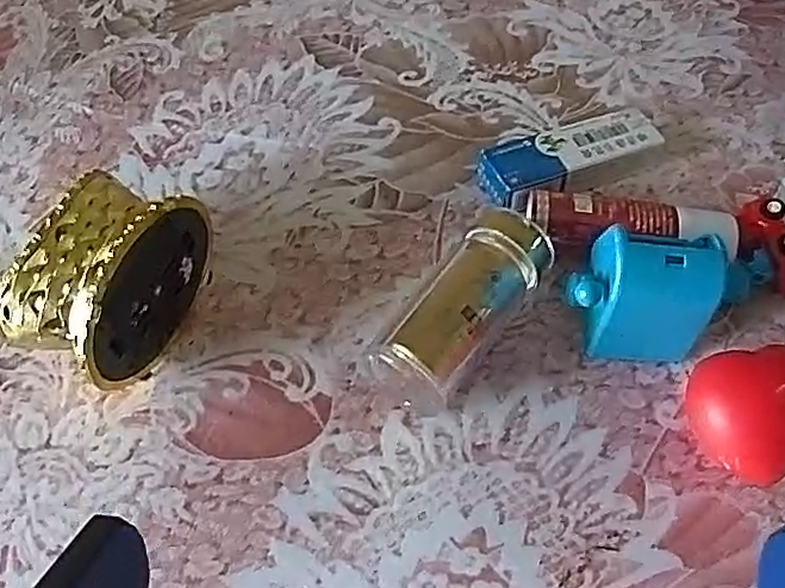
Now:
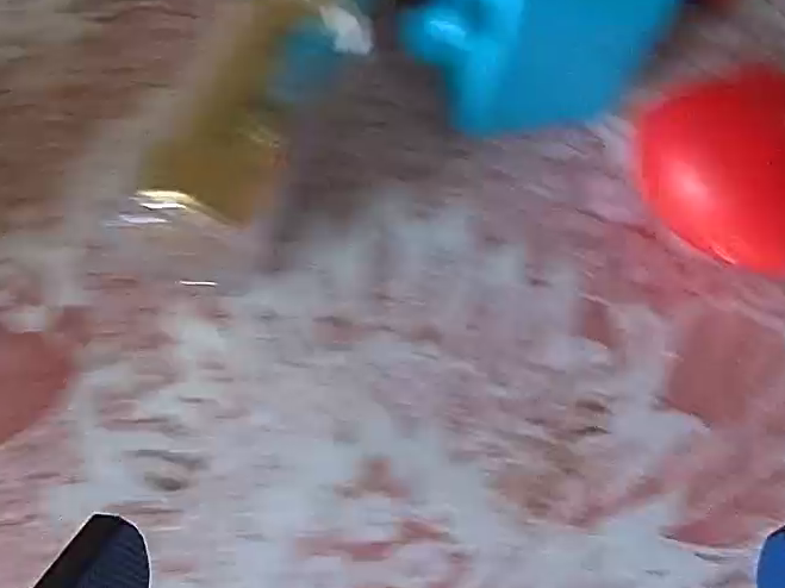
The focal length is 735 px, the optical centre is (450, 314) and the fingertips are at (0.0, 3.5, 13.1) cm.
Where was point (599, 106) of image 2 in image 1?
[676, 355]
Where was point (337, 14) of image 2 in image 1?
[521, 267]
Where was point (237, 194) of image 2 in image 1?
[440, 362]
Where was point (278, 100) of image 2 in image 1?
[476, 313]
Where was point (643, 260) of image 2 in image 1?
[676, 456]
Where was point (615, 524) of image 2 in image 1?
out of view
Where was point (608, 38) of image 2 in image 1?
[678, 317]
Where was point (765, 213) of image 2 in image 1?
[758, 444]
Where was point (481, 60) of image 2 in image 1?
[599, 315]
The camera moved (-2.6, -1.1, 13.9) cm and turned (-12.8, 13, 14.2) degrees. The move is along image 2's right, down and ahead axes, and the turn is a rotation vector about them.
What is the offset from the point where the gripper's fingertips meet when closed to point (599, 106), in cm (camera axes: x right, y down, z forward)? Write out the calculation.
In image 1: (676, 355)
Lens distortion: small
With the camera's turn undone = (676, 355) rotated by (12.8, -13, -14.2) degrees = (489, 157)
Parallax in x = 489 - 599 = -110 px
Pixels from centre = 489 - 450 = 39 px
Depth = (focal length · move right - pixels from centre · move ahead) / parallax = (735 · (-2.6) - 39 · 13.9) / (-110) = (-1911 - 542.1) / (-110) = -2453.1 / (-110) = 22.3 cm
Right of the camera ≈ 4.7 cm
Down from the camera ≈ -6.6 cm
Offset = (right, down, depth) - fingertips = (4.7, -6.6, 22.3) - (0.0, 3.5, 13.1) = (4.7, -10.1, 9.2) cm
Between the fingers? no
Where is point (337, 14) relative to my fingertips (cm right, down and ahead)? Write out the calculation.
In image 1: (521, 267)
Lens distortion: too large to triangulate
Depth by eye ≈ 19.9 cm
Right of the camera ≈ -3.3 cm
Down from the camera ≈ -8.7 cm
Offset = (right, down, depth) - fingertips = (-3.3, -8.7, 19.9) - (0.0, 3.5, 13.1) = (-3.3, -12.2, 6.8) cm
Between the fingers? no
